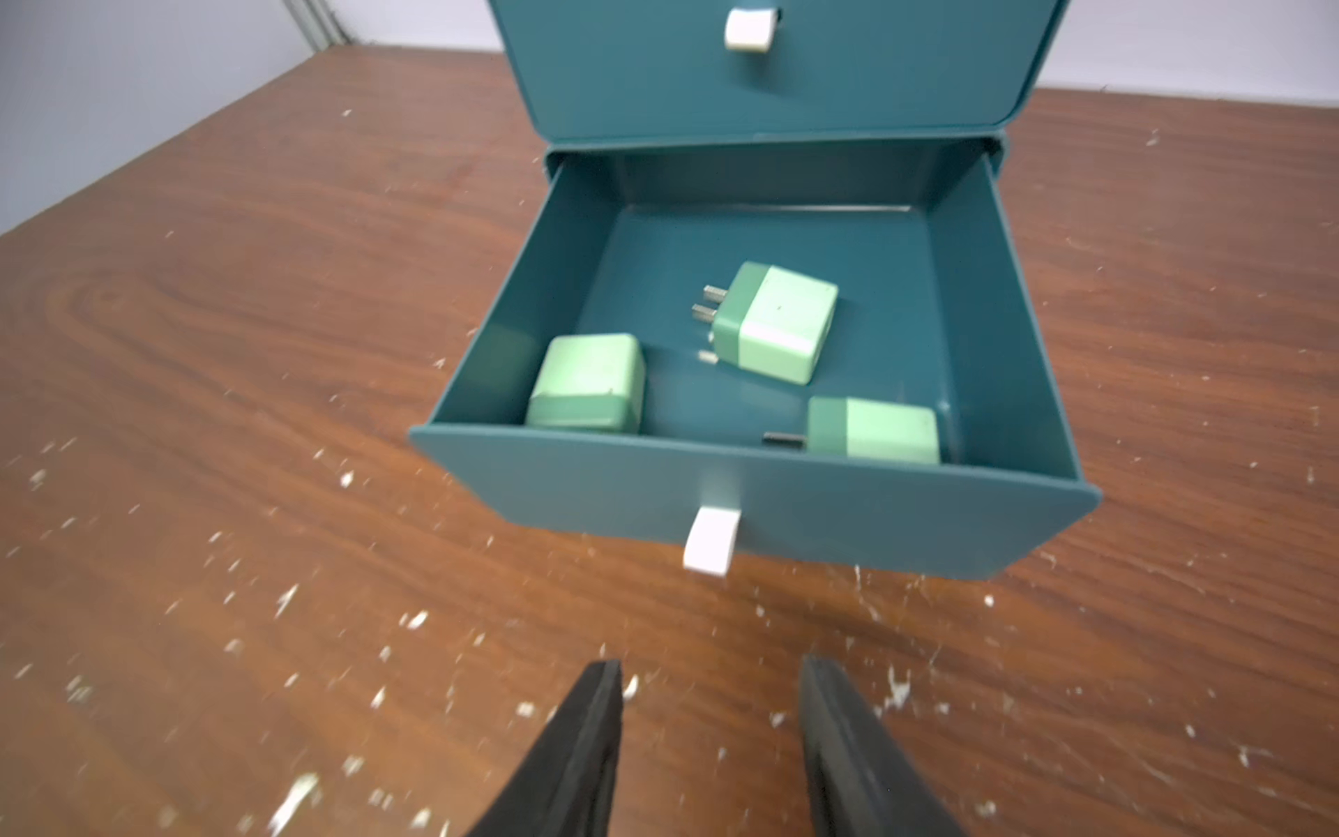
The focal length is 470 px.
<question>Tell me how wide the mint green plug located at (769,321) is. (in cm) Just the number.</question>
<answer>4.7</answer>
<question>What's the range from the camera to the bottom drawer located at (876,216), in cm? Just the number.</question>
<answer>26.2</answer>
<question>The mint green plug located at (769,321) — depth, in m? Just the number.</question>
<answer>0.199</answer>
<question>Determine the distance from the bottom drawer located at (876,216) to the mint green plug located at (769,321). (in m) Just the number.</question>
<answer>0.116</answer>
